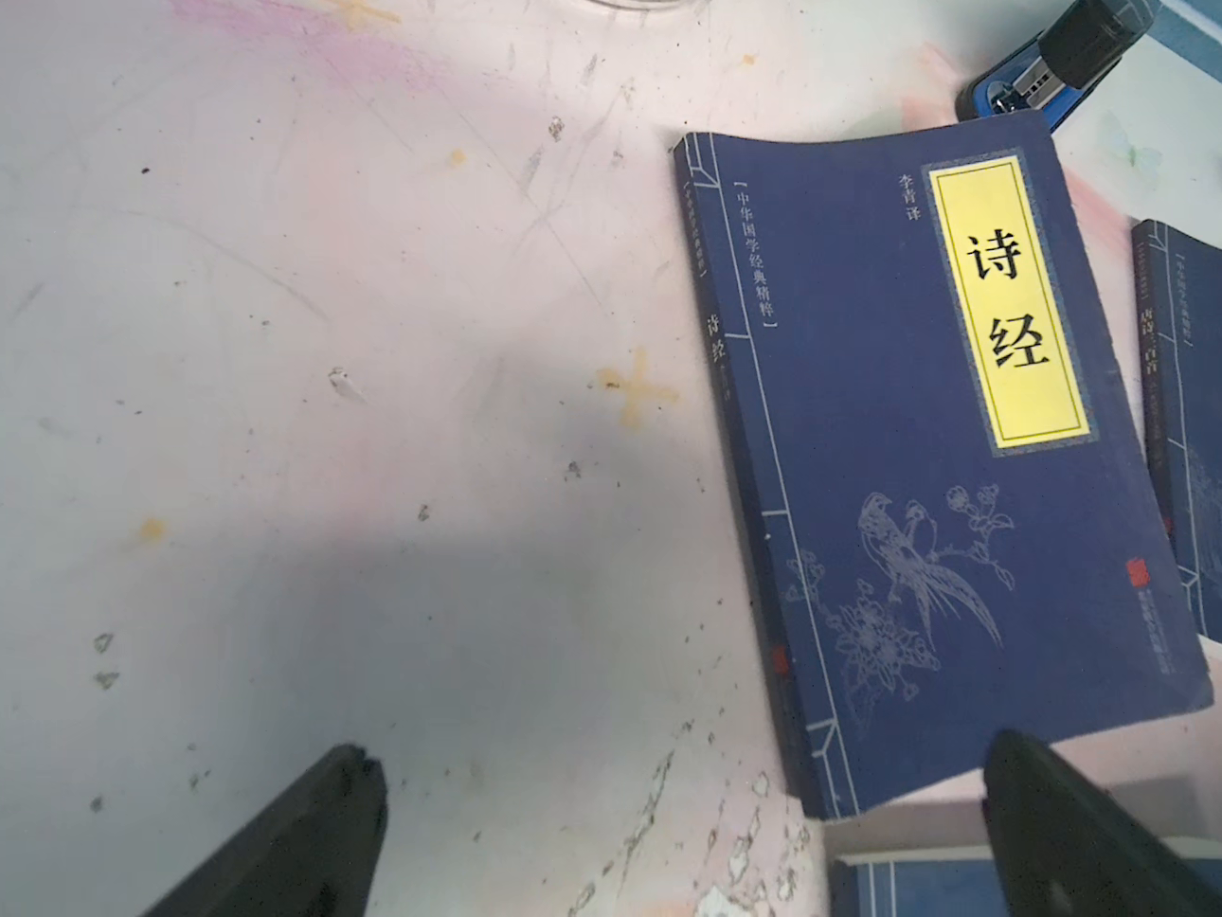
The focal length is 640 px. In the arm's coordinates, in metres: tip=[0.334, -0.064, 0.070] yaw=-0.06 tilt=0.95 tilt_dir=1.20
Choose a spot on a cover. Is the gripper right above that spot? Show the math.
Cover: pixel (959, 555)
Going straight down, the gripper lands at: (582, 728)
Offset right in the picture ≈ 0.105 m
Offset up in the picture ≈ 0.040 m
Picture right, in the arm's axes = (cos(yaw), sin(yaw)) = (cos(-0.06), sin(-0.06)) = (0.998, -0.060)
Picture up, in the arm's axes = (-sin(yaw), cos(yaw)) = (0.060, 0.998)
Move = offset right × picture right + offset up × picture up = 0.105 × (0.998, -0.060) + 0.040 × (0.060, 0.998) = (0.107, 0.034) m
Target = tip + move = (0.334, -0.064) + (0.107, 0.034) = (0.441, -0.030) m
Distance to move = √(0.107² + 0.034²) = 0.112 m
Lined up (within 0.02 m)? 0.112 ≥ 0.02, so no
